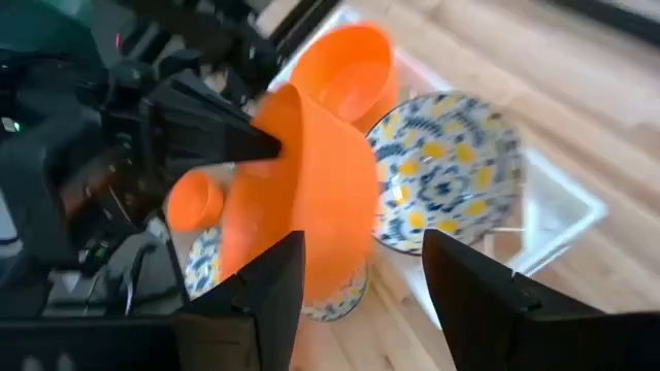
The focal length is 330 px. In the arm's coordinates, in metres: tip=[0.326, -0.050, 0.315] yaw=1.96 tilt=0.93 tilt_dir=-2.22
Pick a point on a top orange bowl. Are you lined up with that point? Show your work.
Top orange bowl: at (344, 76)
Where the gripper would land if lowered vertically: (515, 302)
Offset right in the image ~ -0.106 m
Offset up in the image ~ 0.231 m
Image right, in the arm's axes = (cos(yaw), sin(yaw)) = (cos(1.96), sin(1.96)) = (-0.379, 0.925)
Image up, in the arm's axes = (-sin(yaw), cos(yaw)) = (-0.925, -0.379)
Move = offset right * image right + offset up * image up = -0.106 * (-0.379, 0.925) + 0.231 * (-0.925, -0.379) = (-0.174, -0.186) m
New position = tip + move = (0.326, -0.050) + (-0.174, -0.186) = (0.152, -0.236) m
Distance to move = sqrt((-0.174)**2 + (-0.186)**2) = 0.255 m
Lined up (within 0.02 m)? 0.255 >= 0.02, so no
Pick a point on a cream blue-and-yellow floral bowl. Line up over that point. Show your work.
Cream blue-and-yellow floral bowl: at (446, 143)
Where the gripper would land if lowered vertically: (515, 302)
Offset right in the image ~ -0.008 m
Offset up in the image ~ 0.113 m
Image right, in the arm's axes = (cos(yaw), sin(yaw)) = (cos(1.96), sin(1.96)) = (-0.379, 0.925)
Image up, in the arm's axes = (-sin(yaw), cos(yaw)) = (-0.925, -0.379)
Move = offset right * image right + offset up * image up = -0.008 * (-0.379, 0.925) + 0.113 * (-0.925, -0.379) = (-0.101, -0.050) m
New position = tip + move = (0.326, -0.050) + (-0.101, -0.050) = (0.225, -0.100) m
Distance to move = sqrt((-0.101)**2 + (-0.050)**2) = 0.113 m
Lined up before moving (within 0.02 m)? 0.113 >= 0.02, so no
